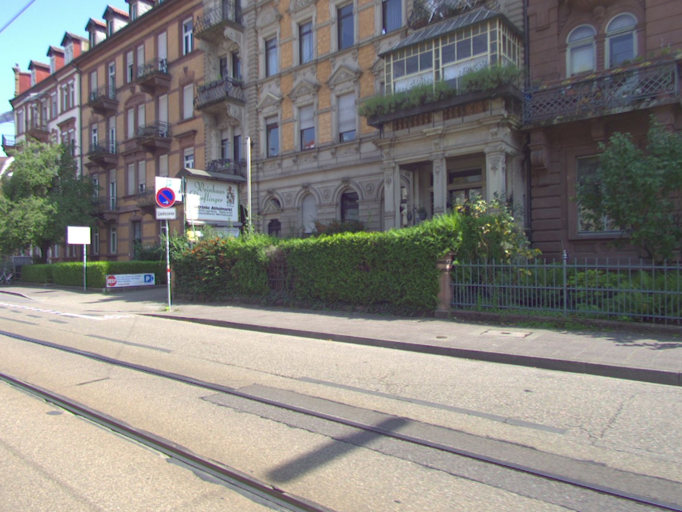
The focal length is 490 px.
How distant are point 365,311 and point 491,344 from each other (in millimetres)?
4327

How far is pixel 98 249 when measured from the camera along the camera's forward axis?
33297 mm

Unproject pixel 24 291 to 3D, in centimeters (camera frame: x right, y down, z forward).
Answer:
(-1796, 197, 2664)

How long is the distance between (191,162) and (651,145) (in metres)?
22.0

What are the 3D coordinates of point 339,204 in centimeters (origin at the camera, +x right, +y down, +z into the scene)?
(-9, -207, 2066)

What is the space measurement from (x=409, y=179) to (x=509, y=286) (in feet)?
22.4

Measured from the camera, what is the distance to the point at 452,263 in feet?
36.7

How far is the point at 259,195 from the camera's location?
76.8 feet

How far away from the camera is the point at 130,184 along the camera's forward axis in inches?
1224

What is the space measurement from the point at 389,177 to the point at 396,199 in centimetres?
77

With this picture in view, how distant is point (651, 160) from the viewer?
9.54 meters

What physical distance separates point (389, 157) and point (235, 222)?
6761 millimetres

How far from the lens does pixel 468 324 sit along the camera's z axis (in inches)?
414

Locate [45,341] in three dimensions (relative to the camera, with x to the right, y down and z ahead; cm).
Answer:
(-597, 168, 951)

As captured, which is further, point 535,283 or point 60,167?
point 60,167

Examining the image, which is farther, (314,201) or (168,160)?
(168,160)

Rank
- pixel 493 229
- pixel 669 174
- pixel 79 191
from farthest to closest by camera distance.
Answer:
pixel 79 191 > pixel 493 229 > pixel 669 174

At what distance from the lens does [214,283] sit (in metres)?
15.6

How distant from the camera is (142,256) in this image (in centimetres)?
2620

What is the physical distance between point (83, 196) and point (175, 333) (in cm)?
2341

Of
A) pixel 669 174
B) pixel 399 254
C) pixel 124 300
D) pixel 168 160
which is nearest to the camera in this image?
pixel 669 174

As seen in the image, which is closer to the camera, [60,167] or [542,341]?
[542,341]

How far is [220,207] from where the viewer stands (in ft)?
61.9
